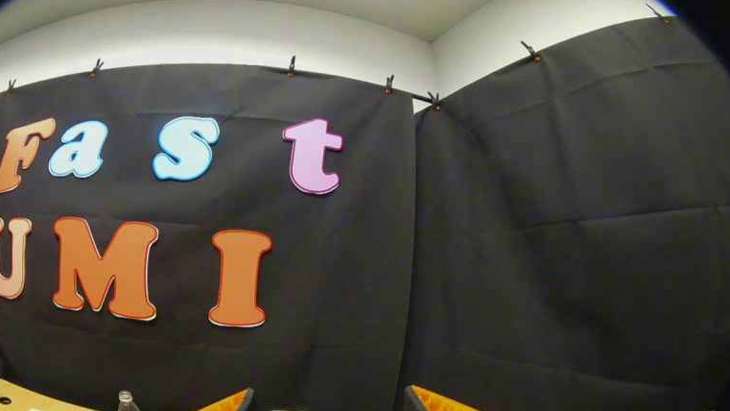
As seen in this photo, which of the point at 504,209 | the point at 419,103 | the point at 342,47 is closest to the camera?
the point at 504,209

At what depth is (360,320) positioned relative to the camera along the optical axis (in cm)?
71.0

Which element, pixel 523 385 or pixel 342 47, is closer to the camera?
pixel 523 385

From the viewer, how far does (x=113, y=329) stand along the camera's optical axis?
542 mm

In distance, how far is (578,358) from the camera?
383 mm

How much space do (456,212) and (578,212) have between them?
1.036ft

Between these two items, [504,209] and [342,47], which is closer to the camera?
[504,209]

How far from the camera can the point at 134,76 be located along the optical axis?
0.74 metres

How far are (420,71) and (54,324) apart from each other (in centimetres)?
217.0

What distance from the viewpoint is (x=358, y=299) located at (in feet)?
2.37

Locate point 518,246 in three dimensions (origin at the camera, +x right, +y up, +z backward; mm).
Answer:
(305, -72, -572)

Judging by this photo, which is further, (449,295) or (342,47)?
(342,47)

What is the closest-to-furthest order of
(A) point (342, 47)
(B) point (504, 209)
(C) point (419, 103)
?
(B) point (504, 209), (C) point (419, 103), (A) point (342, 47)

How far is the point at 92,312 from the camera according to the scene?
535mm

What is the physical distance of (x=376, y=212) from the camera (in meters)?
0.79

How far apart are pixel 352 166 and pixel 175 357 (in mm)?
700

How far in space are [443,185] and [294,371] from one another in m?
0.65

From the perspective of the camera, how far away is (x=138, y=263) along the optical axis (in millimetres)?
606

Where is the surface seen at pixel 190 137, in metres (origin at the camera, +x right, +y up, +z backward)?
(-0.429, 0.224, -0.715)

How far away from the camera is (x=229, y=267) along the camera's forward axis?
26.12 inches

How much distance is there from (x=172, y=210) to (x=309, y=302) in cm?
41.8

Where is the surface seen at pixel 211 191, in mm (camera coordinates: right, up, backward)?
(-357, 54, -693)

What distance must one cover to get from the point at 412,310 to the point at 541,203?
1.424 feet
